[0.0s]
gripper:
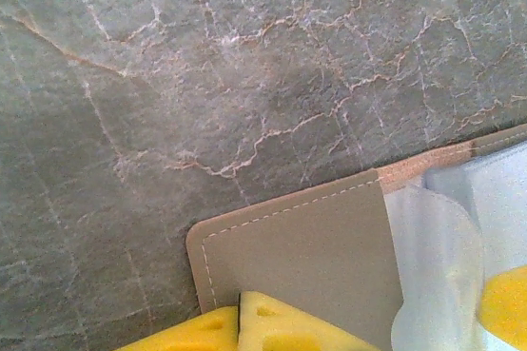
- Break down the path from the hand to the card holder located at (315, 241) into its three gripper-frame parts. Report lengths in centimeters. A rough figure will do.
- right: 2 cm, up: 1 cm and forward: 2 cm
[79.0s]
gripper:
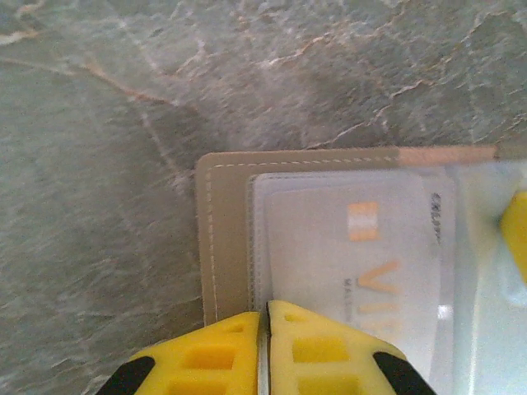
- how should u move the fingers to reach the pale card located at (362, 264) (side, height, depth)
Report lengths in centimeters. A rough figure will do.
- right: 3 cm, up: 1 cm and forward: 1 cm
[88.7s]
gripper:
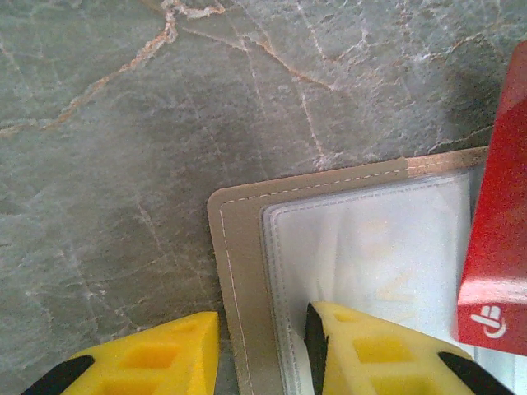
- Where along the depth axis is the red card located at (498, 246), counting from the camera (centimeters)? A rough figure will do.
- 9 cm
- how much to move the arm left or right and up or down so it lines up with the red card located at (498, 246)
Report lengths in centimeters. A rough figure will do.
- right: 7 cm and up: 2 cm
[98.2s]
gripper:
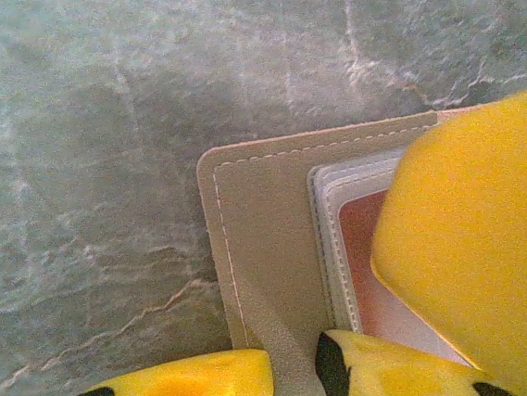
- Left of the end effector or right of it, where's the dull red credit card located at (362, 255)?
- right
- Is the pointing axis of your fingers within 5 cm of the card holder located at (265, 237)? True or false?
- true
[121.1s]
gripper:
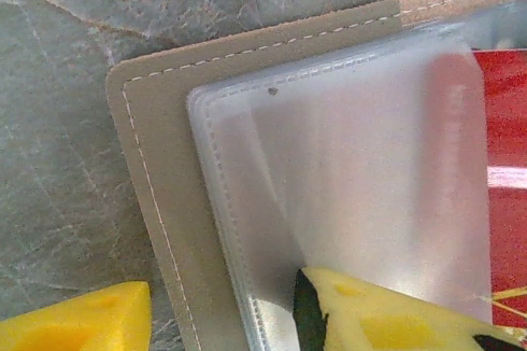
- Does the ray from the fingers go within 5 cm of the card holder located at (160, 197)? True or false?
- true
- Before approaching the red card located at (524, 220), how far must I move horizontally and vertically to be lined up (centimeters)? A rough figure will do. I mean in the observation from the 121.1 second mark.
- right: 7 cm and up: 1 cm
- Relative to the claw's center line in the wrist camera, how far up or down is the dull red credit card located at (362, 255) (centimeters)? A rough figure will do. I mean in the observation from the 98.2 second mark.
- up: 2 cm
